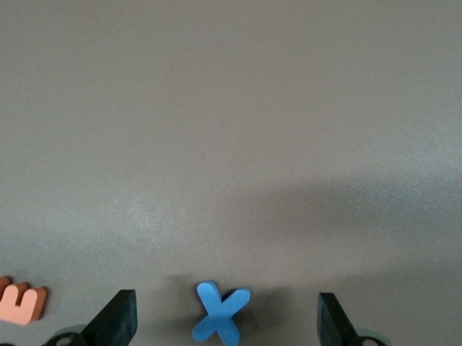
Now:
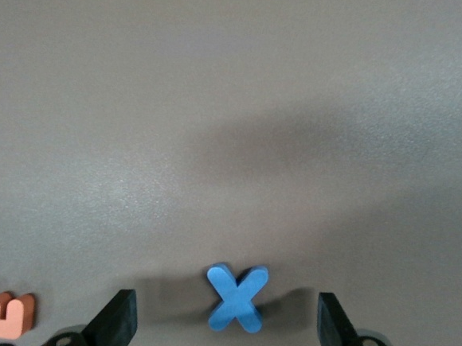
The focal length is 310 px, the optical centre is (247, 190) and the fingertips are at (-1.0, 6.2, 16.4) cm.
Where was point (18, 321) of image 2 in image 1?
[30, 310]
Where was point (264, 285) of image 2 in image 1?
[245, 304]
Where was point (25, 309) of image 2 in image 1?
[38, 300]
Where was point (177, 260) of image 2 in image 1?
[173, 273]
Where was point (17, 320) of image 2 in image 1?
[28, 309]
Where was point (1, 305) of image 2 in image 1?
[19, 292]
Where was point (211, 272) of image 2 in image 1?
[201, 287]
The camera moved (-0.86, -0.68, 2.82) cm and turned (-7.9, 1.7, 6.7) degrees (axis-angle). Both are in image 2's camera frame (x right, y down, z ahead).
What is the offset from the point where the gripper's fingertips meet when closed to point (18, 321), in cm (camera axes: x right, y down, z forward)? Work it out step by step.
Same point in image 1: (30, 310)
Lens distortion: small
Corrected for the turn = (30, 310) rotated by (7.9, -1.7, -6.7) degrees = (40, 289)
Disparity in y = 289 - 321 = -32 px
Pixels from centre = 289 - 190 = 99 px
Depth = (focal length * move down - pixels from centre * move ahead) / disparity = (310 * (-0.68) - 99 * 2.82) / (-32) = (-210.8 - 279.18) / (-32) = -489.98 / (-32) = 15.3 cm
Right of the camera: about -11.4 cm
Down from the camera: about 6.6 cm
Offset = (right, down, depth) - fingertips = (-11.4, 6.6, 15.3) - (-1.0, 6.2, 16.4) = (-10.4, 0.4, -1.1) cm
Is that point where the fingertips would close? no
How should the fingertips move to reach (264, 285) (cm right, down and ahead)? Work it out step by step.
Same point in image 1: (245, 304)
Lens distortion: small
Corrected for the turn = (245, 304) rotated by (7.9, -1.7, -6.7) degrees = (246, 258)
Disparity in y = 258 - 285 = -27 px
Pixels from centre = 258 - 190 = 68 px
Depth = (focal length * move down - pixels from centre * move ahead) / disparity = (310 * (-0.68) - 68 * 2.82) / (-27) = (-210.8 - 191.76) / (-27) = -402.56 / (-27) = 14.9 cm
Right of the camera = (x - centre x) * depth / focal length = (264 - 247) * 14.9 / 310 = 0.8 cm
Down from the camera = (y - centre y) * depth / focal length = (285 - 190) * 14.9 / 310 = 4.6 cm
Offset = (right, down, depth) - fingertips = (0.8, 4.6, 14.9) - (-1.0, 6.2, 16.4) = (1.8, -1.6, -1.5) cm
Is that point where the fingertips would close? maybe
